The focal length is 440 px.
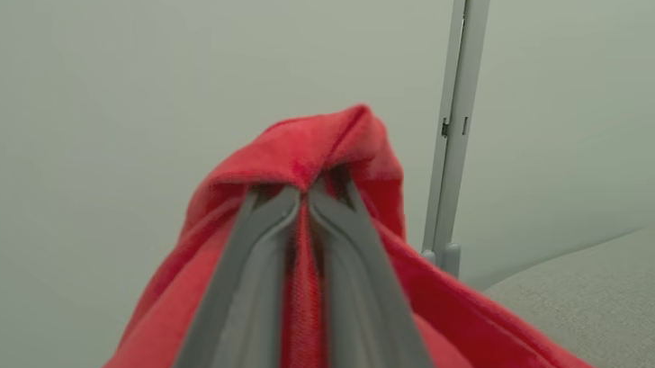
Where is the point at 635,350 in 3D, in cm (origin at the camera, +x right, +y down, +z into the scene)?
(31.5, 16.9, 49.4)

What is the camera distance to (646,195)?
4.260ft

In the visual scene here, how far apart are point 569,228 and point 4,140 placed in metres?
1.173

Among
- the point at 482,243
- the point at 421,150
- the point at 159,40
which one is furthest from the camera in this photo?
the point at 482,243

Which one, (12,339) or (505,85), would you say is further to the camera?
(505,85)

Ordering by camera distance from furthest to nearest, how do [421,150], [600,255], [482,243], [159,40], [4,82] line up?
[482,243] → [421,150] → [600,255] → [159,40] → [4,82]

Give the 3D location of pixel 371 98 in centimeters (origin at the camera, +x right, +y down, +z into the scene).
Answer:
(6.9, -13.5, 68.9)

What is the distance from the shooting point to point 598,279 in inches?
23.88

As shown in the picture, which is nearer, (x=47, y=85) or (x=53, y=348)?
(x=47, y=85)

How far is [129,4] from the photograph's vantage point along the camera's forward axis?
0.456m

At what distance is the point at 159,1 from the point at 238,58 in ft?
0.399

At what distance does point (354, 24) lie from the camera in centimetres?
62.6

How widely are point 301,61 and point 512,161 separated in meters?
0.541

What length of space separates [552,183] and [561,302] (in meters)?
0.540

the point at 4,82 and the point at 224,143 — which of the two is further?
the point at 224,143

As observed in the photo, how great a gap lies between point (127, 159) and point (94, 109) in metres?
0.074

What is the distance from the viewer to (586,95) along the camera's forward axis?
0.991 meters

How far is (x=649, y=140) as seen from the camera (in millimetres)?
1206

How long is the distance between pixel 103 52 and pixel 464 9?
587mm

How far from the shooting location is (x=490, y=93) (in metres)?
0.836

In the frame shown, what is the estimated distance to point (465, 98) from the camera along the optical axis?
2.667 feet

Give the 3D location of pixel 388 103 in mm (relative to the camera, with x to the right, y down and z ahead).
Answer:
(99, -131, 716)

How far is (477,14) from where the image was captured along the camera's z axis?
29.70 inches
